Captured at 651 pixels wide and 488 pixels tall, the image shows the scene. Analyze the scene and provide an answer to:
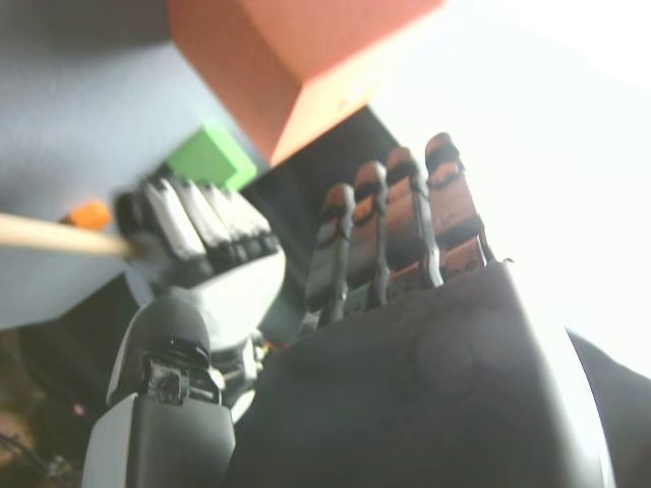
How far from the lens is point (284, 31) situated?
0.14m

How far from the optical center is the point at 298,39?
0.14 metres

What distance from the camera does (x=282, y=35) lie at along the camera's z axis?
0.14 m

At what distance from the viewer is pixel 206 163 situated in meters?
0.36

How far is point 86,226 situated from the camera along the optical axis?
33.0cm

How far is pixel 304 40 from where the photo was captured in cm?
14.3
